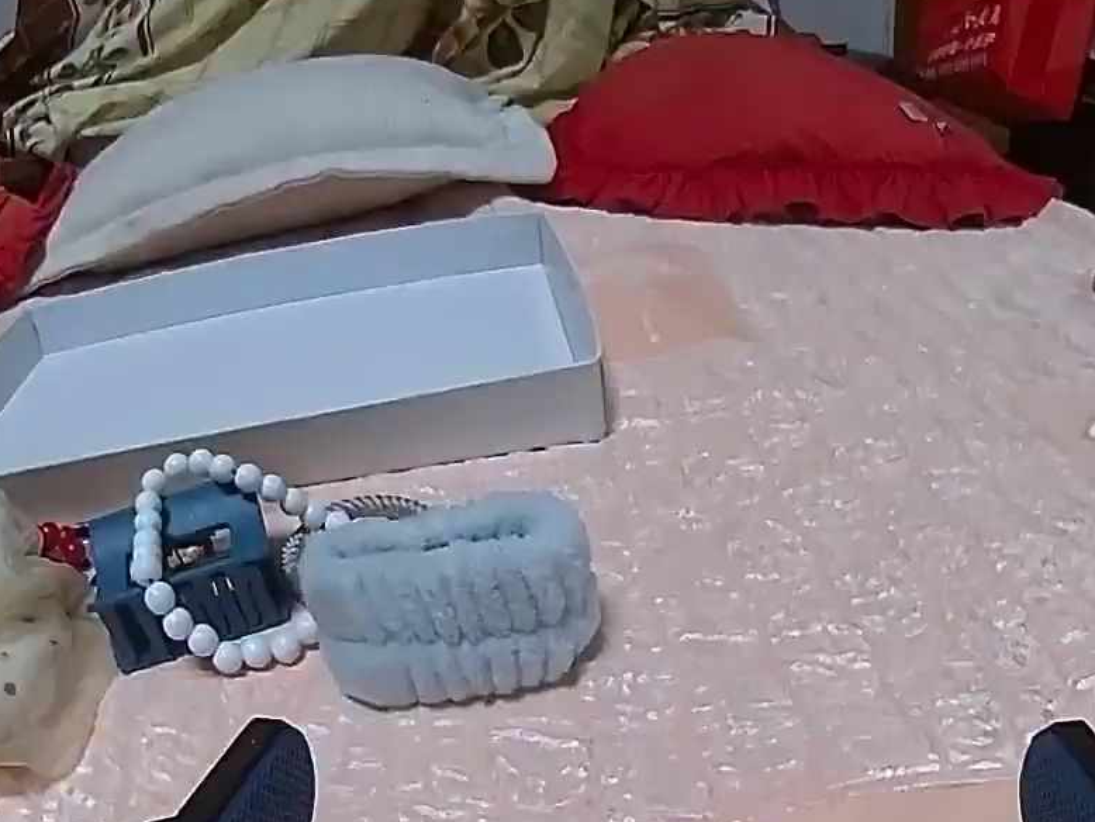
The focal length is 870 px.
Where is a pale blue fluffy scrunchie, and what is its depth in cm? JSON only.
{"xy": [470, 601], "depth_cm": 21.5}
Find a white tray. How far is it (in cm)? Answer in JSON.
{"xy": [407, 346], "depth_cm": 41.2}
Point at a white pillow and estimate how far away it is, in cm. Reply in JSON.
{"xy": [306, 144], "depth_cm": 53.5}
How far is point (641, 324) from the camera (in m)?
0.415
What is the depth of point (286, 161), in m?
0.533
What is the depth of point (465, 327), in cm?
42.8
